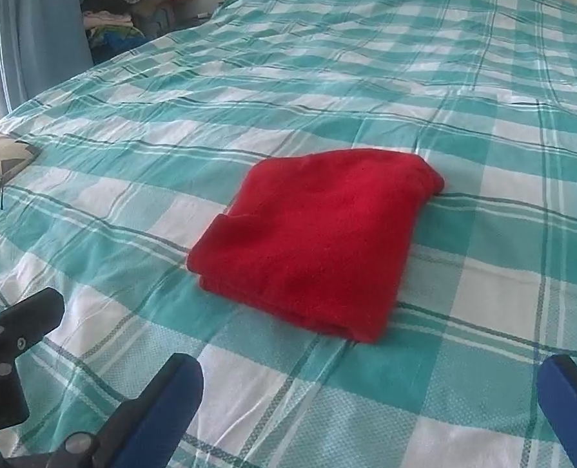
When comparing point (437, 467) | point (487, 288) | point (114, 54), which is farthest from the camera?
point (114, 54)

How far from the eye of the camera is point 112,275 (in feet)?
1.279

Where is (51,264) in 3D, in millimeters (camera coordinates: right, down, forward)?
(-294, 34, 423)

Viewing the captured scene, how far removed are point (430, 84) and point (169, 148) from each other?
0.513 metres

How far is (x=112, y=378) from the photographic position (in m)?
0.293

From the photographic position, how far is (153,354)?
31.1cm

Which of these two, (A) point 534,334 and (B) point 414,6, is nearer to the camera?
(A) point 534,334

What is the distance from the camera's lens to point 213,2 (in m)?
2.037

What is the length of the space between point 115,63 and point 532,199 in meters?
1.274

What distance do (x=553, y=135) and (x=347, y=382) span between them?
0.496 meters

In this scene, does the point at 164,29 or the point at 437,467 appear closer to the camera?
the point at 437,467

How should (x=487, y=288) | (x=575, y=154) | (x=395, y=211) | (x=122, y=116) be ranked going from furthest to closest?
(x=122, y=116) > (x=575, y=154) > (x=395, y=211) > (x=487, y=288)

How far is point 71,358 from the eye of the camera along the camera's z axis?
305 mm

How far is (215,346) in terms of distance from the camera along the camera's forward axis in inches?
12.06

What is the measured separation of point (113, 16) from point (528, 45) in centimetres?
201.8

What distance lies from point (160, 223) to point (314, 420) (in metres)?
0.301

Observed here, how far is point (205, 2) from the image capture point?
2.054m

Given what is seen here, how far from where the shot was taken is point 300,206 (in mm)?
394

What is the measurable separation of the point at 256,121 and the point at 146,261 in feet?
0.988

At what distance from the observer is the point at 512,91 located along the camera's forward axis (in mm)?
649

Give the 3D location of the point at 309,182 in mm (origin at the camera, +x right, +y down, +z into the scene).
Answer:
(22, -55, 425)

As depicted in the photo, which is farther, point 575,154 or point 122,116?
point 122,116

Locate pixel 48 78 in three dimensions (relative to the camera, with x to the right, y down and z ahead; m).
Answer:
(-1.236, -0.754, 1.605)
